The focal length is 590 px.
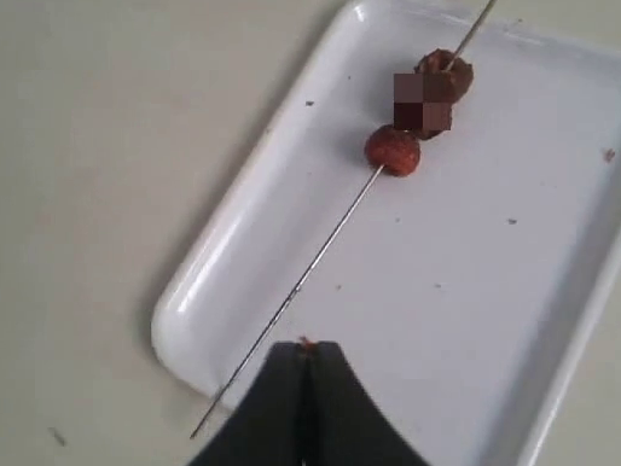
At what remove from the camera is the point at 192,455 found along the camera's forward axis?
0.295 m

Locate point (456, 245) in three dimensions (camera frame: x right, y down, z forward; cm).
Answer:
(7.4, 0.6, 30.3)

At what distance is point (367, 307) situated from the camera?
0.301 metres

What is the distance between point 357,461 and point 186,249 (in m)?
0.272

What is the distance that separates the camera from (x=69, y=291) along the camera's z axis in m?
0.343

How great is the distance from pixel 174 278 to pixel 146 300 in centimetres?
2.3

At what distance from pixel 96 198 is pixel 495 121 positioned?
0.776ft

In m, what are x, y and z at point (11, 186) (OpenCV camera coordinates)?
(-0.189, -0.030, 0.377)

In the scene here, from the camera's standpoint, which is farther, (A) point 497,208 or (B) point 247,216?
(B) point 247,216

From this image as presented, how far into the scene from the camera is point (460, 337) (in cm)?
28.8

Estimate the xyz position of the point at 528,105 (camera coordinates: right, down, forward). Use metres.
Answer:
(0.116, -0.068, 0.320)

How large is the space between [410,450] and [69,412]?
0.283 m

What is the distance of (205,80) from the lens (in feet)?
1.224

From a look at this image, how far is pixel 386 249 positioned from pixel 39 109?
0.824 ft

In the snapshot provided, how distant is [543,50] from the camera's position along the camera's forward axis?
0.329 m

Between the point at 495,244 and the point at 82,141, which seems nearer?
the point at 495,244

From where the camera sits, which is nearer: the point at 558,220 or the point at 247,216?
the point at 558,220

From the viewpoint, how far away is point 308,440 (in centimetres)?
10.1

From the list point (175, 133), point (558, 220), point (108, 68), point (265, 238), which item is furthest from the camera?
point (108, 68)

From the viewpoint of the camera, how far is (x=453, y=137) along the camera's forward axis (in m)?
0.323

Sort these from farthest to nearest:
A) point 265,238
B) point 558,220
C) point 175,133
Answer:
point 175,133
point 265,238
point 558,220

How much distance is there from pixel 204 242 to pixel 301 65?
124mm

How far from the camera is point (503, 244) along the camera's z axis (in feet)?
0.979
